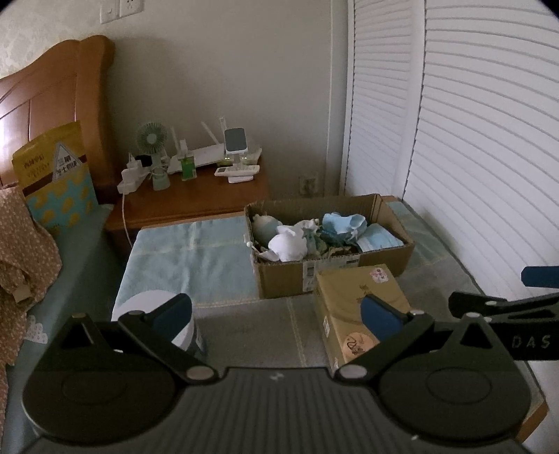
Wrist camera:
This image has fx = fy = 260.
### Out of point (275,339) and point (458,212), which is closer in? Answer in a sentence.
Of point (275,339) and point (458,212), the shallower in depth is point (275,339).

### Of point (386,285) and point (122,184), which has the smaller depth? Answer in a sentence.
Comparing how far point (386,285) and point (122,184) are from the camera, the nearer is point (386,285).

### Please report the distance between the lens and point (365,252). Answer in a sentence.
In this image, the depth of point (365,252) is roughly 31 cm.

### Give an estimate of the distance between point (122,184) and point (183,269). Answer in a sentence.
Point (122,184) and point (183,269) are 52 cm apart.

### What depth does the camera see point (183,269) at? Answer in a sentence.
From the viewpoint of this photo, point (183,269) is 39 cm away.

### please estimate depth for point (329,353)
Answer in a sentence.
In this image, the depth of point (329,353) is roughly 26 cm.

